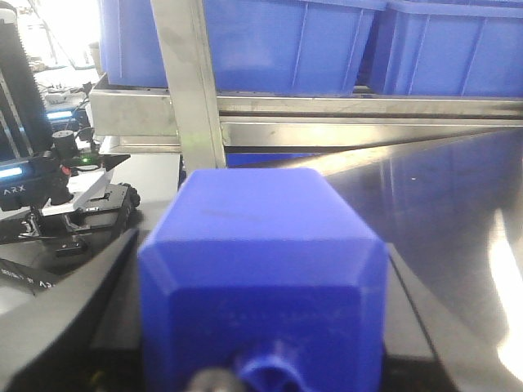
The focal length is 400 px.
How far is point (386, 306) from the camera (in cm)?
8.4
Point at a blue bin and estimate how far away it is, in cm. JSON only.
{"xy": [440, 48], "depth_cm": 68.1}
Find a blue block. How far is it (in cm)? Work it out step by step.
Location: (264, 271)
Edge pixels: (140, 280), (385, 280)
Apparent size = 385 - 140 = 245 px
Physical size ≈ 4.2 cm
Distance = focal length · physical size / apparent size = 400 · 4.2 / 245 = 6.9 cm
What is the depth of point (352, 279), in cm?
6.6
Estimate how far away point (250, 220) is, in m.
0.081
